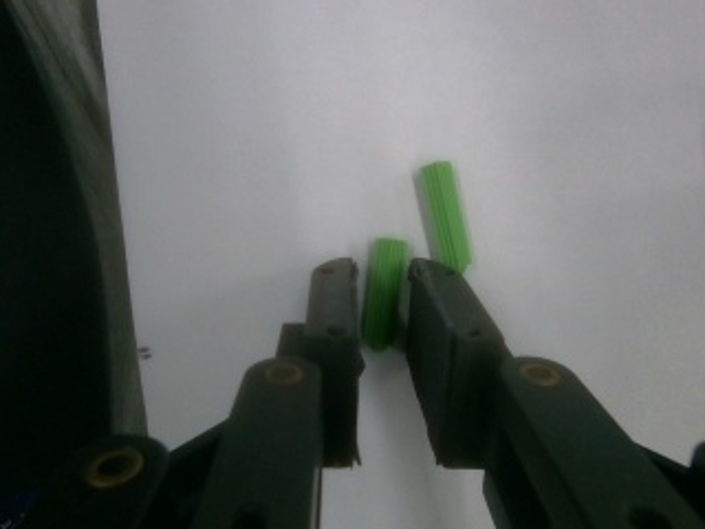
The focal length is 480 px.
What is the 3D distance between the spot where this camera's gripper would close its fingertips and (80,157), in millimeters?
78

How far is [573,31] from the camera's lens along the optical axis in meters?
0.11

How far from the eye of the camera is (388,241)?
10.8 cm

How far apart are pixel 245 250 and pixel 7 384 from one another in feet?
0.22

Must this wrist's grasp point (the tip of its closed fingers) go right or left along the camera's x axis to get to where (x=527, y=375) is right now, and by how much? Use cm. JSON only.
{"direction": "right", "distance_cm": 1.9}

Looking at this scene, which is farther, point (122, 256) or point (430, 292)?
point (122, 256)

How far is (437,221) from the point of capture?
0.352 ft

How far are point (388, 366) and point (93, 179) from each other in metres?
0.08

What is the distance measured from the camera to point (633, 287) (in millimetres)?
111

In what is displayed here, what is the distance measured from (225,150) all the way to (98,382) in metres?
0.06

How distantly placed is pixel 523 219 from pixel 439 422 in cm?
5.6

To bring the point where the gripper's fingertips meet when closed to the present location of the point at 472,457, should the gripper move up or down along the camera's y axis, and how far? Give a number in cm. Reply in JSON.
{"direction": "down", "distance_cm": 2.3}

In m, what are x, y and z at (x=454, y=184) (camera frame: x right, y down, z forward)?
(0.023, -0.018, 0.107)

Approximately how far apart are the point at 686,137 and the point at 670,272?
1.22 inches

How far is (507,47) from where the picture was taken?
0.11 m

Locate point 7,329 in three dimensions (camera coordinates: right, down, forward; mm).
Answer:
(-83, 16, 113)

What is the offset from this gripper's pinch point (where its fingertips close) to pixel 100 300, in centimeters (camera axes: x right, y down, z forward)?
(-6.6, 0.2, 0.0)

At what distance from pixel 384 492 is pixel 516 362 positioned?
0.06m

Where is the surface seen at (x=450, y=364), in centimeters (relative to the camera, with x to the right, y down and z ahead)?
(1.4, 1.5, 7.1)

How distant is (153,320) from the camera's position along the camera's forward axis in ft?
0.36

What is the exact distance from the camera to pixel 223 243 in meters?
0.11

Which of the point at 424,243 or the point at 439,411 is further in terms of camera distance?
the point at 424,243

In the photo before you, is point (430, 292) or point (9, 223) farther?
point (9, 223)

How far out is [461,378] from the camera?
0.232ft

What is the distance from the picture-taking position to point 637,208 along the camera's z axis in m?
0.11
